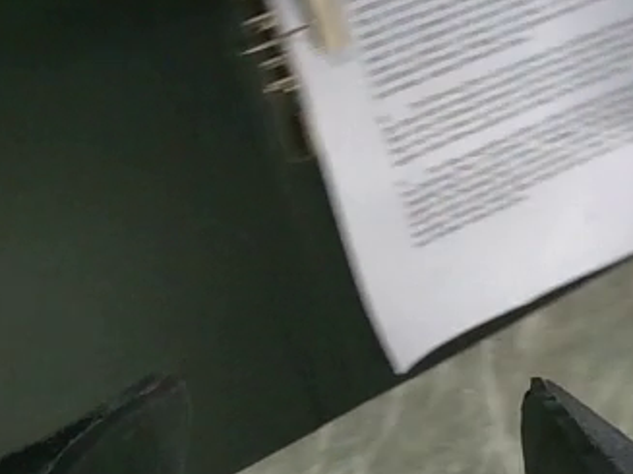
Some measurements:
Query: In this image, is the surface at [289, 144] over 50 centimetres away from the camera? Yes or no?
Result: No
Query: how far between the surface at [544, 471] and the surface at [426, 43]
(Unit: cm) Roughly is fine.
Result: 21 centimetres
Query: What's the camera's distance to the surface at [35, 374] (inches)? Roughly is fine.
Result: 11 inches
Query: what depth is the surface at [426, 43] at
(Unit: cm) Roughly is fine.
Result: 30 centimetres
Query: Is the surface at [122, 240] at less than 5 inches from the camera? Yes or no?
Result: No
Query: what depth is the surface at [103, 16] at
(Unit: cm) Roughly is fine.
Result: 27 centimetres
